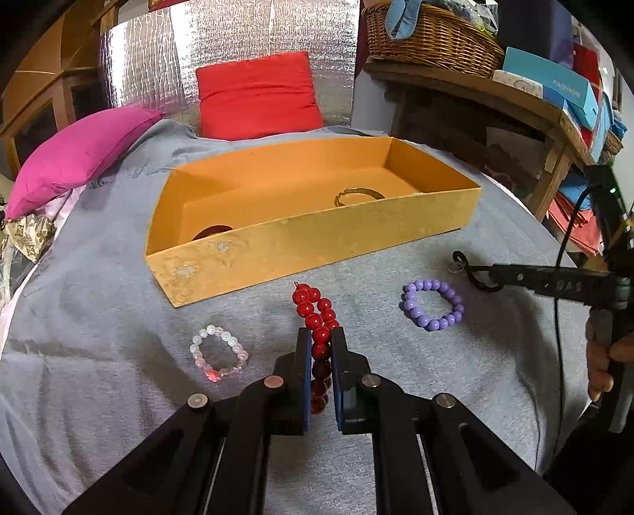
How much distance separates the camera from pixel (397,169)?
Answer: 15.0 inches
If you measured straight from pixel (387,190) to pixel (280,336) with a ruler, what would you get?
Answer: 10.5 inches
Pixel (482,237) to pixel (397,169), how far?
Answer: 7.4 inches
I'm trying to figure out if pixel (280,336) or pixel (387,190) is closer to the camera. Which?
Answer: Pixel (280,336)
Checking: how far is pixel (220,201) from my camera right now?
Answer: 12.2 inches
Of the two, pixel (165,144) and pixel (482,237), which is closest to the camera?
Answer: Pixel (482,237)
